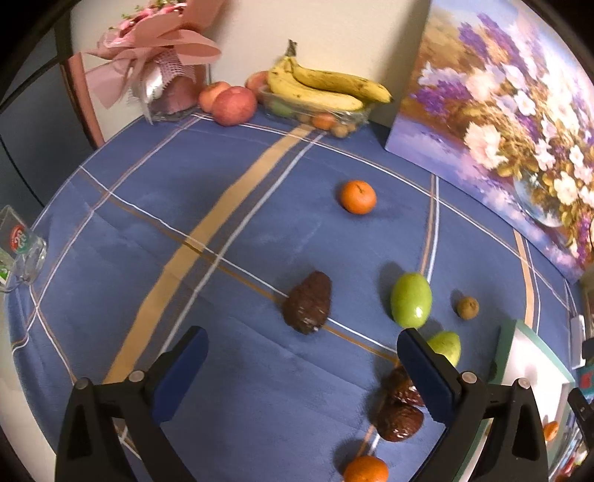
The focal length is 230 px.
**Question:** Would a rightward swipe starting at the small orange at pixel (357,196), as seen by the camera, head toward the brown round fruit at pixel (467,308)?
(A) yes (B) no
**Answer:** A

**Question:** Of the dark brown wrinkled fruit at pixel (306,308) or the brown round fruit at pixel (467,308), which would a left-moving sweep hit last?
(A) the brown round fruit (B) the dark brown wrinkled fruit
**Answer:** B

